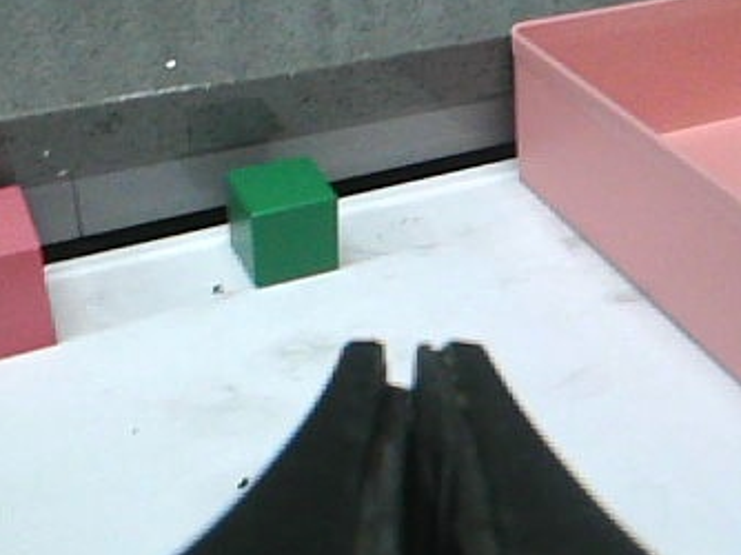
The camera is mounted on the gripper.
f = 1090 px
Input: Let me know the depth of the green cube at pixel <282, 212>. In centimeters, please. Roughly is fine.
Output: It's roughly 57 cm from the lens.
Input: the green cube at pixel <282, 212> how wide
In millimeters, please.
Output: My estimate is 59 mm.
